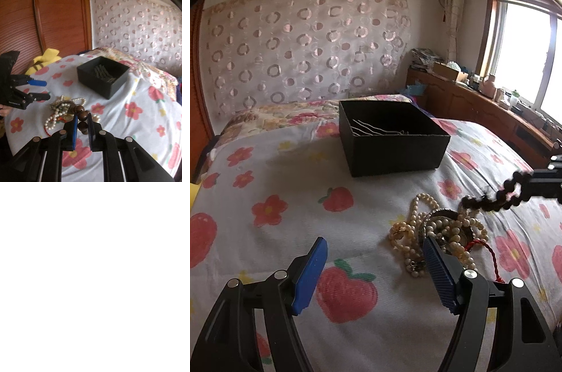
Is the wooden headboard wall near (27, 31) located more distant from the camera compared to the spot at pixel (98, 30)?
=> no
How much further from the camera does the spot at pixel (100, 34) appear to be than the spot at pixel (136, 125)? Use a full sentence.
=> Along the optical axis, the spot at pixel (100, 34) is offset behind the spot at pixel (136, 125) by 169cm.
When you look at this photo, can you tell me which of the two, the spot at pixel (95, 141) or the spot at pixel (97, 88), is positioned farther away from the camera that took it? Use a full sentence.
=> Of the spot at pixel (95, 141) and the spot at pixel (97, 88), the camera is farther from the spot at pixel (97, 88).
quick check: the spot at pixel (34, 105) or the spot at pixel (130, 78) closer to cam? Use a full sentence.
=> In this photo, of the spot at pixel (34, 105) and the spot at pixel (130, 78), the one closer to the camera is the spot at pixel (34, 105).
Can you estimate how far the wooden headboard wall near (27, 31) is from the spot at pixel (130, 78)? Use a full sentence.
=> Taking depth into account, the spot at pixel (130, 78) and the wooden headboard wall near (27, 31) are 93cm apart.
